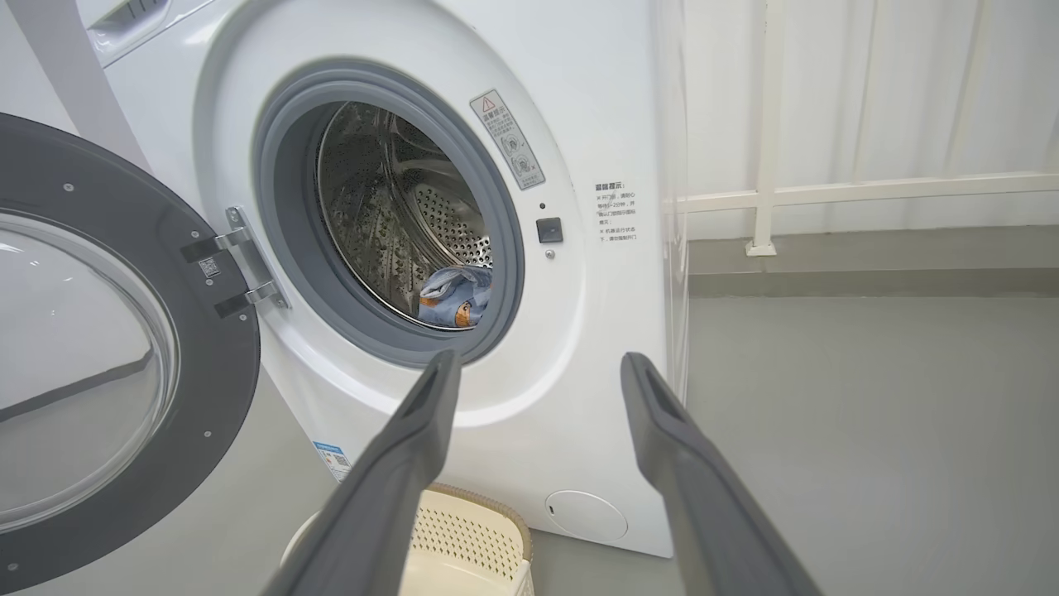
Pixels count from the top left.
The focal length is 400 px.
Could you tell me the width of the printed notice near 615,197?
That'd be about 3.2 centimeters.
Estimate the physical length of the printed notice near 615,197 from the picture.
I'd guess 4.6 centimeters.
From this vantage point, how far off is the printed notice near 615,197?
Estimated at 30.1 centimeters.
